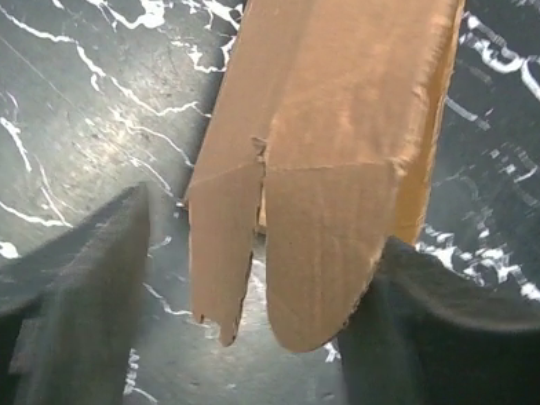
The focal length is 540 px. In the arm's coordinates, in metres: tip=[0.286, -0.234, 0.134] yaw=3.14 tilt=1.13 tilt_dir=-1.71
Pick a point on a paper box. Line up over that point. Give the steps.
Paper box: at (318, 152)
Going straight down, the gripper lands at: (232, 204)
Offset right in the picture ~ 0.003 m
Offset up in the picture ~ 0.005 m
Picture right, in the arm's axes = (cos(yaw), sin(yaw)) = (cos(3.14), sin(3.14)) = (-1.000, 0.002)
Picture up, in the arm's axes = (-sin(yaw), cos(yaw)) = (-0.002, -1.000)
Move = offset right * picture right + offset up * picture up = 0.003 * (-1.000, 0.002) + 0.005 * (-0.002, -1.000) = (-0.003, -0.005) m
Goal = tip + move = (0.286, -0.234) + (-0.003, -0.005) = (0.283, -0.239) m
Length of the move = sqrt((-0.003)**2 + (-0.005)**2) = 0.006 m
Lined up before the move (within 0.02 m)? 0.006 < 0.02, so yes
